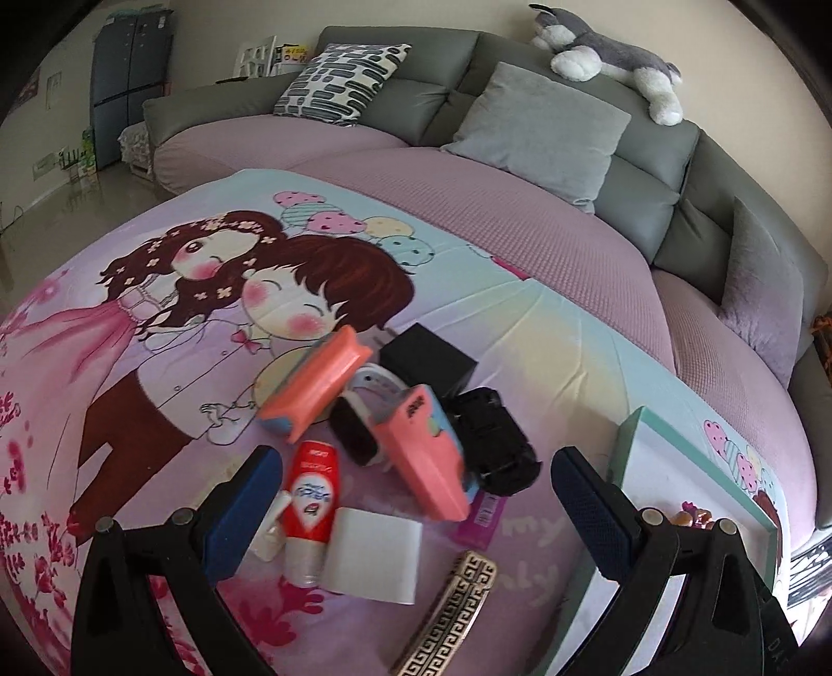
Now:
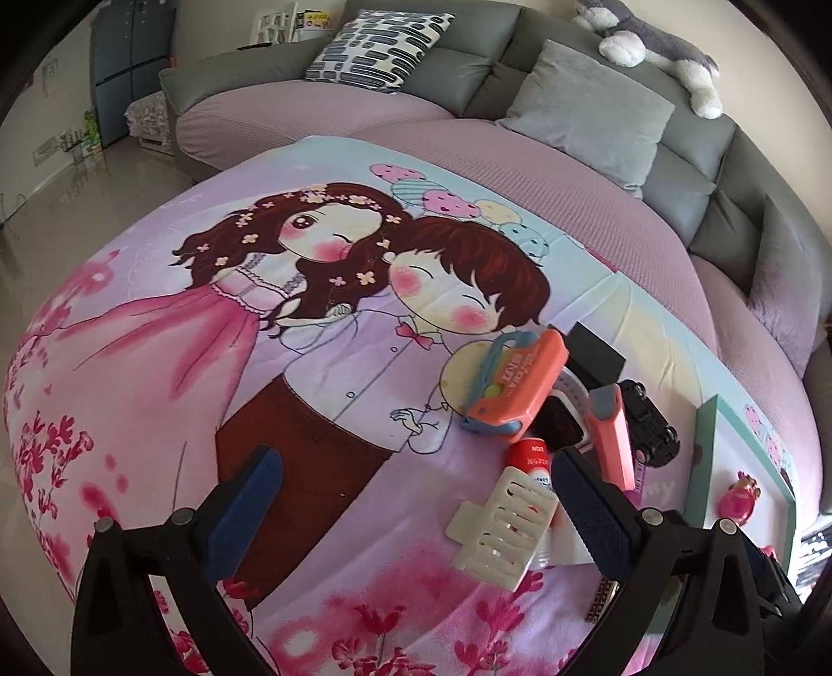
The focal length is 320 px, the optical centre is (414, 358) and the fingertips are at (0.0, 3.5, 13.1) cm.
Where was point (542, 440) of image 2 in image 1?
[330, 446]
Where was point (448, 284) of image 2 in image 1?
[293, 295]
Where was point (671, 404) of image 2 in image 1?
[573, 420]
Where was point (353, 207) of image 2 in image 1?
[239, 232]
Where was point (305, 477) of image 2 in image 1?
[129, 449]
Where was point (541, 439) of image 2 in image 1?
[327, 444]
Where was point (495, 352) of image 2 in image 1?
[305, 356]
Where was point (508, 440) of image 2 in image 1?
[287, 440]
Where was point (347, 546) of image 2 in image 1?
[142, 509]
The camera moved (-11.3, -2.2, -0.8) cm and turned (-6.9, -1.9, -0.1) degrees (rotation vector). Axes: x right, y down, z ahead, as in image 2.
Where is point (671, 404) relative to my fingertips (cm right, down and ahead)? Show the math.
Same point in image 1: (573, 420)
Lens distortion: too large to triangulate
Depth ≈ 22.5 cm
Right of the camera ≈ 24.0 cm
Down from the camera ≈ 4.3 cm
From the fingertips = (right, down, depth) - fingertips = (24.0, 4.3, 22.5) - (0.0, 3.5, 13.1) = (24.0, 0.8, 9.4) cm
Would the fingertips close on that exact spot? no
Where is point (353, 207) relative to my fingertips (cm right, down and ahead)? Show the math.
Same point in image 1: (239, 232)
Lens distortion: too large to triangulate
Depth ≈ 27.0 cm
Right of the camera ≈ -5.6 cm
Down from the camera ≈ -14.0 cm
From the fingertips = (right, down, depth) - fingertips = (-5.6, -14.0, 27.0) - (0.0, 3.5, 13.1) = (-5.6, -17.5, 13.9) cm
Would the fingertips close on that exact spot? no
